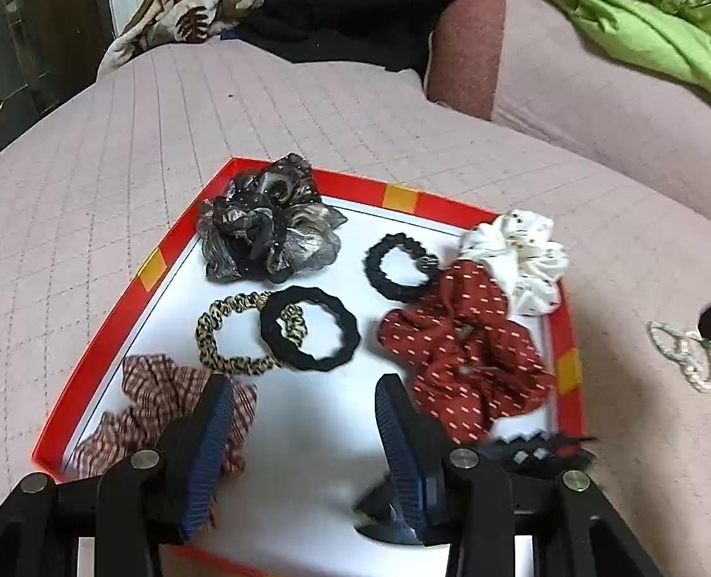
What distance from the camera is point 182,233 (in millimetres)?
241

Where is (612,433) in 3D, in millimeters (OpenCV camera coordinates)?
(179, 97, 209)

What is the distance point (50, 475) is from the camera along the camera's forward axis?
124 mm

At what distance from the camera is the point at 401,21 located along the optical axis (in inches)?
19.73

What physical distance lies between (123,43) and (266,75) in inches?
14.03

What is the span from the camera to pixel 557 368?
22.1cm

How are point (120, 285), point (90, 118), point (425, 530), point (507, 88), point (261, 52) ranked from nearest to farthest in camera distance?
point (425, 530), point (120, 285), point (90, 118), point (507, 88), point (261, 52)

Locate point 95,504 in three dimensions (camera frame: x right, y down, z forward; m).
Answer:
(-0.053, 0.046, 0.058)

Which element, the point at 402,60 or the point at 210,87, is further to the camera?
the point at 402,60

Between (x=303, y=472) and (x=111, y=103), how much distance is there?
0.537 metres

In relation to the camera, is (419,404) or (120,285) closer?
(419,404)

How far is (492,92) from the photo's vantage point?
19.14 inches

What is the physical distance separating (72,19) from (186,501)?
1.123 metres

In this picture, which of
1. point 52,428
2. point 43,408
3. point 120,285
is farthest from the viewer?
point 120,285

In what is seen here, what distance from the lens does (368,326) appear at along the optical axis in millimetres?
234

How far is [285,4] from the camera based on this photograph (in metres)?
0.515

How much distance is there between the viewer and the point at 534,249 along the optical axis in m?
0.240

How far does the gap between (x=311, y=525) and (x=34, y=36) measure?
107.9 cm

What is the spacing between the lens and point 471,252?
0.244m

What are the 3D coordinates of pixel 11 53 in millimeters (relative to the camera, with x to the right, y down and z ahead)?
(-758, -547, 491)

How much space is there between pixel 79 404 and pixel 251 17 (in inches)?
26.82

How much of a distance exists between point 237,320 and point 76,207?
0.708 feet

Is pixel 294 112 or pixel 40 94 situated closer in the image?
pixel 294 112
